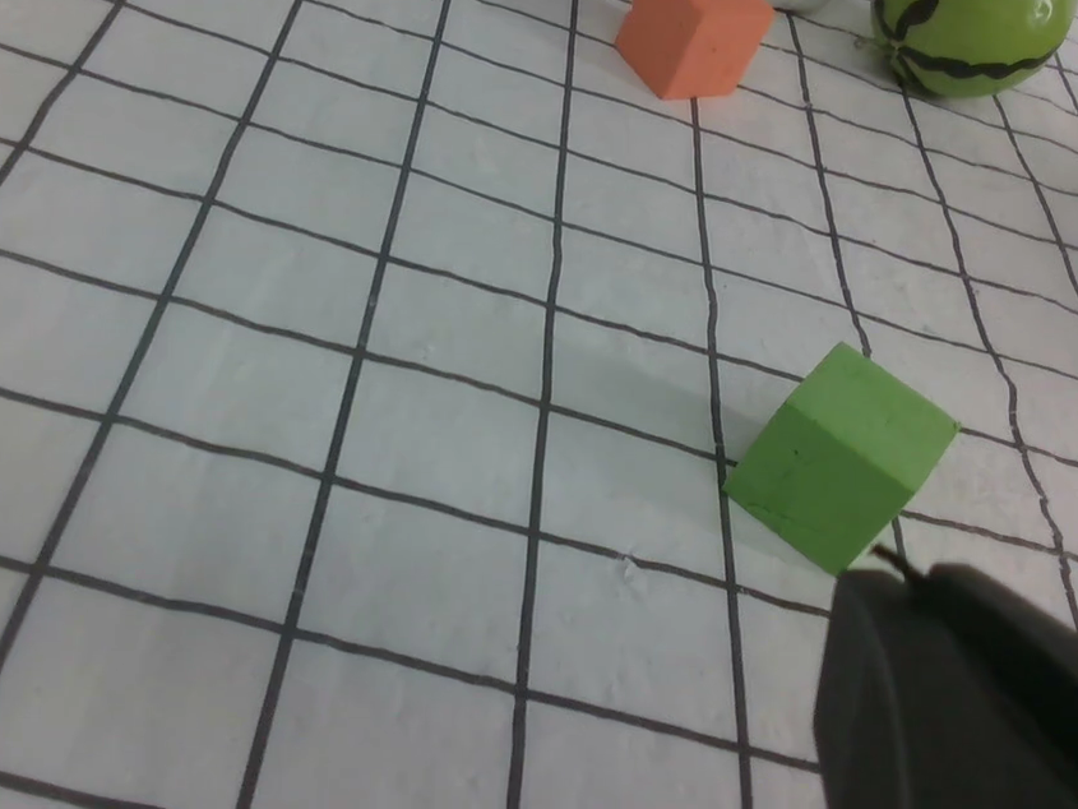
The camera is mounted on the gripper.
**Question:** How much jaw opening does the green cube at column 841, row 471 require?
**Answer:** About 3.5 cm

